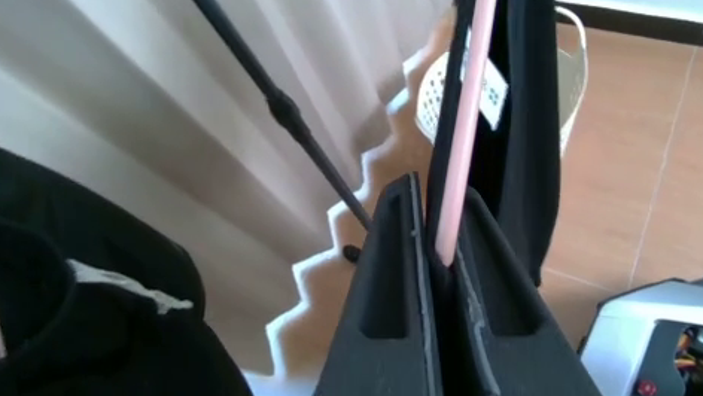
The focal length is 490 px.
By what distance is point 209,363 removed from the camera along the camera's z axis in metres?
0.56

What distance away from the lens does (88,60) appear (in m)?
0.67

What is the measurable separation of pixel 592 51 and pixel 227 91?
1189 millimetres

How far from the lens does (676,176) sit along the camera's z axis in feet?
4.02

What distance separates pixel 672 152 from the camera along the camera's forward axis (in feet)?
4.13

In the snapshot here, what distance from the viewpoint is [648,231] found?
1185 millimetres

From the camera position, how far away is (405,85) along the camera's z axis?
160.5 centimetres

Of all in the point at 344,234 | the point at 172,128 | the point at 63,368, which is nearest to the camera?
the point at 63,368

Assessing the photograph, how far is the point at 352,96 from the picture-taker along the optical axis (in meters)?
1.27

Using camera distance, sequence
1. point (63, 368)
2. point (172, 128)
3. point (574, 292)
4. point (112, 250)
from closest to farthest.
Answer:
point (63, 368) → point (112, 250) → point (172, 128) → point (574, 292)

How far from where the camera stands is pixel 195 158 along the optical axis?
89.4 centimetres

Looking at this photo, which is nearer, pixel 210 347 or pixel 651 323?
pixel 210 347

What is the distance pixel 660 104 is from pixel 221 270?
128.3cm

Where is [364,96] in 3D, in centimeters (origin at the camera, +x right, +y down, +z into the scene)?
(3.7, -27.5, 132.1)

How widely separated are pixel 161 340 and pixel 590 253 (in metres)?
1.07

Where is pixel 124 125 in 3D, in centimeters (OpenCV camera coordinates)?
(-34.5, -11.0, 77.3)

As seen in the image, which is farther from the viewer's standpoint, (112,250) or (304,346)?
(304,346)

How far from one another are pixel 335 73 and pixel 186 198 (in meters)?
0.45

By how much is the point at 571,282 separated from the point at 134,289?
105.5 centimetres

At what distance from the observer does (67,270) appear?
0.40 meters

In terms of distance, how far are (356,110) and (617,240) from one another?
2.519 feet

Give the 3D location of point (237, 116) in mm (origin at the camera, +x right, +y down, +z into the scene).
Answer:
(-211, -152, 933)
